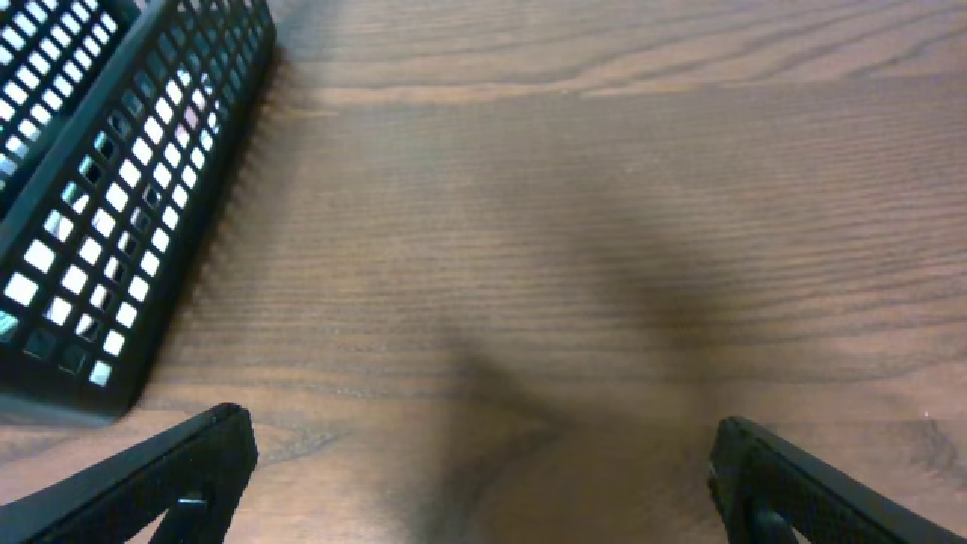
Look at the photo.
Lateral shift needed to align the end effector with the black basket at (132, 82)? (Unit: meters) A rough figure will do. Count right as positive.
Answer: -0.14
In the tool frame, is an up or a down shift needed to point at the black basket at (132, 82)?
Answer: up
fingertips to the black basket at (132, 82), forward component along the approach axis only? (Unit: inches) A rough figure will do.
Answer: 5
